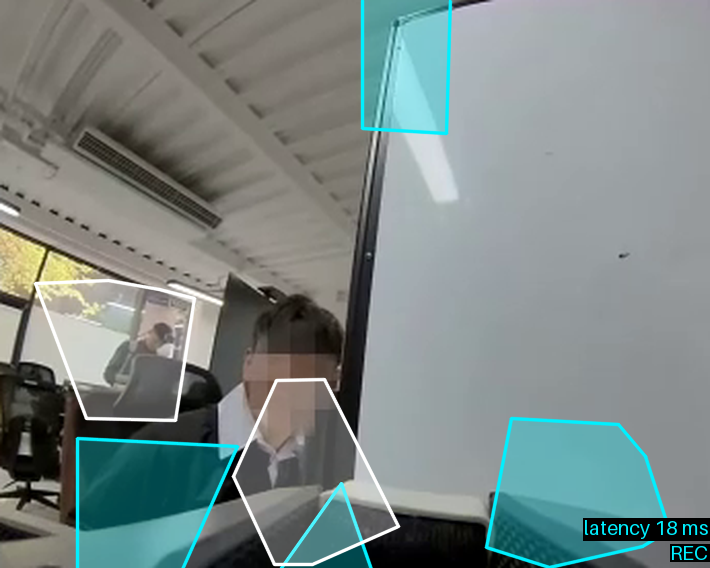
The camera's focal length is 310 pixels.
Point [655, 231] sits 6.3 inches from the camera.
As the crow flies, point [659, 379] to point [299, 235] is 121.4 inches.
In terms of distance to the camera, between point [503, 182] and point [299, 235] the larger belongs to point [299, 235].
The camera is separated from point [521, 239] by 8.3 inches.
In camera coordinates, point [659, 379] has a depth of 5.1 inches.
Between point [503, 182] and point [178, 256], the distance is 148.2 inches.
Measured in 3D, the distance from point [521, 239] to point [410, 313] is 4.0 inches.
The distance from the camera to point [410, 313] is 9.1 inches.
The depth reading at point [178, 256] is 131.8 inches.
